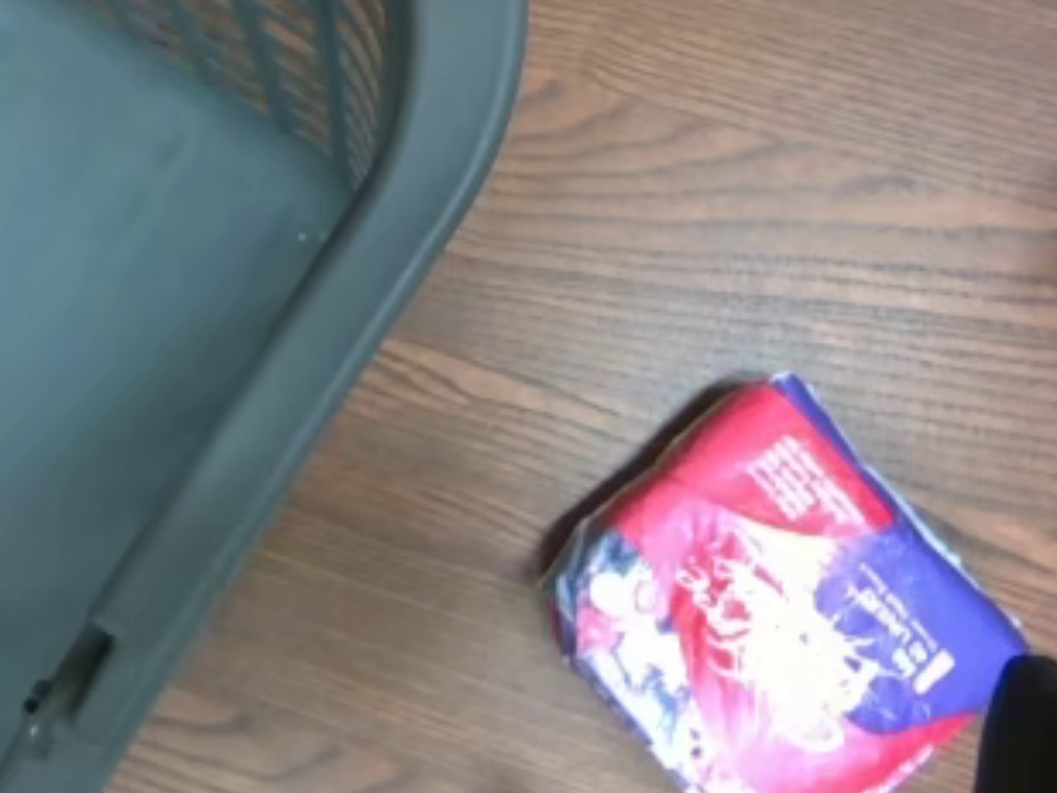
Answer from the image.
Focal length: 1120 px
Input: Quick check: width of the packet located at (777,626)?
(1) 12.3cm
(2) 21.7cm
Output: (1) 12.3cm
